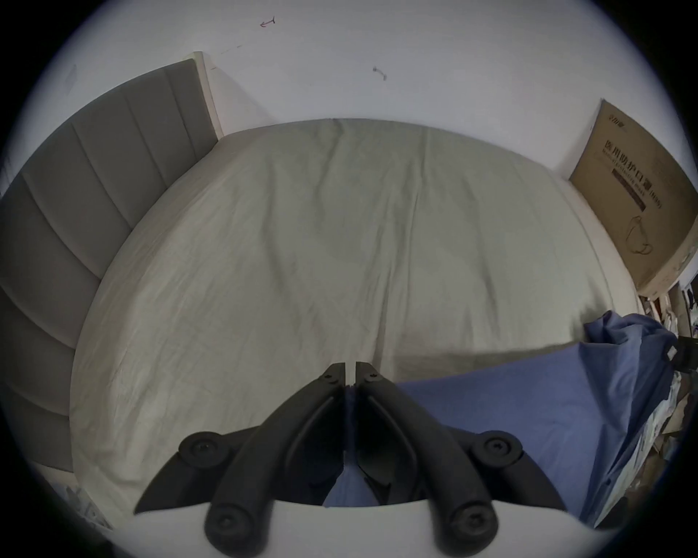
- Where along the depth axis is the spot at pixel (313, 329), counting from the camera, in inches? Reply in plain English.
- From the viewpoint of this photo, the spot at pixel (313, 329) is 7.1 in away.
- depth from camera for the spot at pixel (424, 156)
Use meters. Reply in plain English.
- The estimated depth of the spot at pixel (424, 156) from the camera is 0.372 m.
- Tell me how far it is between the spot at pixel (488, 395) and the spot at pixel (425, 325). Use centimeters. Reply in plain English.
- A string stretched from the spot at pixel (488, 395) to the spot at pixel (425, 325) would measure 9.4 cm.
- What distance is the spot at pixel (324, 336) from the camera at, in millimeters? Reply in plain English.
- Seen from the camera, the spot at pixel (324, 336) lies at a depth of 177 mm.
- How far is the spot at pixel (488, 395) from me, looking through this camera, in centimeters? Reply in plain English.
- The depth of the spot at pixel (488, 395) is 14.4 cm.
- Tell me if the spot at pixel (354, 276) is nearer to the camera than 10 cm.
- No
